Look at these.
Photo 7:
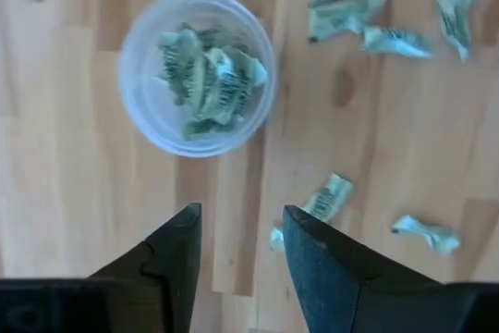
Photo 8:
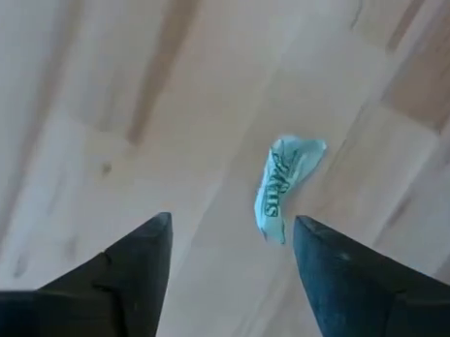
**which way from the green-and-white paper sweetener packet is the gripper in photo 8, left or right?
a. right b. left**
b

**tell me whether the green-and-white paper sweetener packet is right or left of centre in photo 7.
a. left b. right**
b

